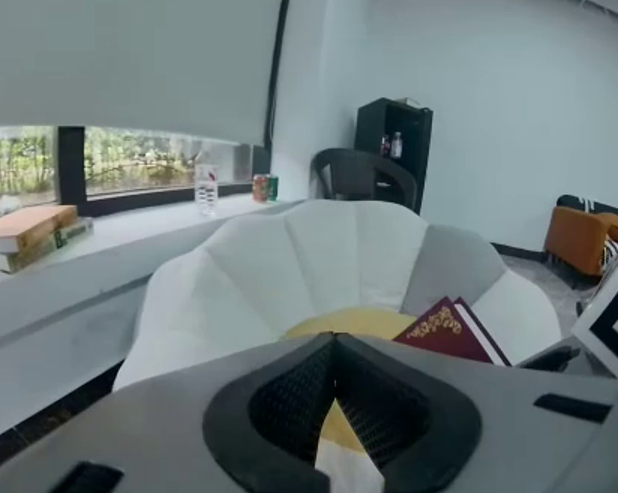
Is the seat located at [303, 247] in excess of 1000 millimeters from the lens? Write 1 for yes and 0 for no. Answer "skip" if you can't see it.
0
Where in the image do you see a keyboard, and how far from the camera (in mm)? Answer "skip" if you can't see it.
skip
